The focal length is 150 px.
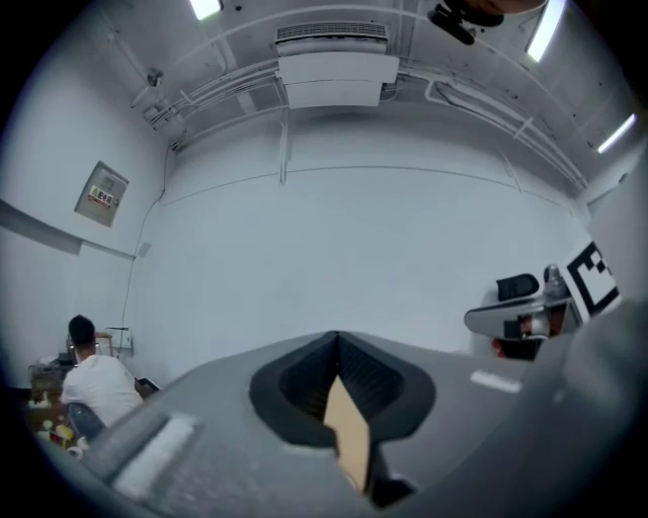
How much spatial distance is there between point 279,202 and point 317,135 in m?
0.794

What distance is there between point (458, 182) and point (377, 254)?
3.181 feet

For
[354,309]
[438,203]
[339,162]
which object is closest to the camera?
[354,309]

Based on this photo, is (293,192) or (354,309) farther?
(293,192)

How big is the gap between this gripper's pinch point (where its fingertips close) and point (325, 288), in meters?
0.745

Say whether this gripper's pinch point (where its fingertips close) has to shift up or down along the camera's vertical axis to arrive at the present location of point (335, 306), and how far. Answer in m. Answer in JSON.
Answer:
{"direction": "down", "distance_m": 0.213}

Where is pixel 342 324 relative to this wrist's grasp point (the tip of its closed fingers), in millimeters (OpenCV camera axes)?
(70, 310, 679)

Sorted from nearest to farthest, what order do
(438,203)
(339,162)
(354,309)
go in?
(354,309) < (438,203) < (339,162)

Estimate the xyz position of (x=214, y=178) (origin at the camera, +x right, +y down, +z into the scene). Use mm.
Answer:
(-1076, -749, 1149)

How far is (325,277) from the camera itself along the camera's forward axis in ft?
2.819

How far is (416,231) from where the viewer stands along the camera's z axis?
88.0 centimetres

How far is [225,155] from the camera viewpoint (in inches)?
47.63

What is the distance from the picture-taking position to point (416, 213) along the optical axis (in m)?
0.907

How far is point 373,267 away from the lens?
2.792 ft

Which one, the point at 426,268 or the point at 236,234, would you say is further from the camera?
the point at 236,234

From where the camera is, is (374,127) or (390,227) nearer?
(390,227)

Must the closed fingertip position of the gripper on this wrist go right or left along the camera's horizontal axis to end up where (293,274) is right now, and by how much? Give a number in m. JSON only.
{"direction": "left", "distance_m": 0.214}

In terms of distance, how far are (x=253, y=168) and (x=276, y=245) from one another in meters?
0.774

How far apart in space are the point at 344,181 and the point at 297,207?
0.382m

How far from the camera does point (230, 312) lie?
85.0cm

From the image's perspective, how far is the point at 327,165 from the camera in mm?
1051

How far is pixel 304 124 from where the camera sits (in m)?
1.233

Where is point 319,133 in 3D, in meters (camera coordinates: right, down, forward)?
(-0.082, -1.154, 1.180)

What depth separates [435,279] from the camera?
2.628 feet

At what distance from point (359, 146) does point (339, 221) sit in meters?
0.748

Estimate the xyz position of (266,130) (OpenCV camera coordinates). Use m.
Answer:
(-0.629, -1.311, 1.232)

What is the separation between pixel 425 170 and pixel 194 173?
222.6 cm
